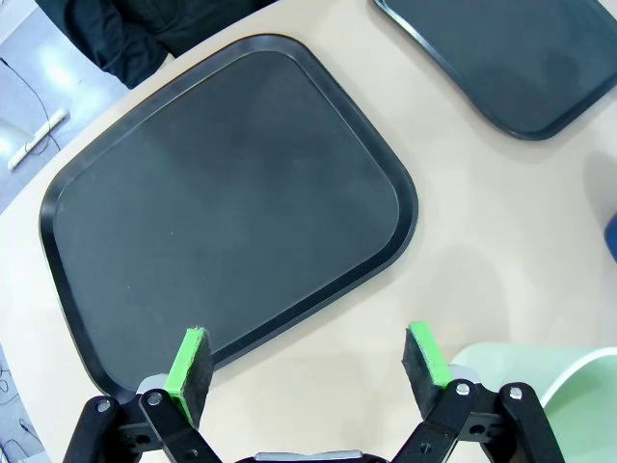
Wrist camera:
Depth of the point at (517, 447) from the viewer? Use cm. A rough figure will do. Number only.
7
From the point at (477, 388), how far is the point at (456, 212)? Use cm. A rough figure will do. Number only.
21
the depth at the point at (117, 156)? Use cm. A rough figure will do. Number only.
32
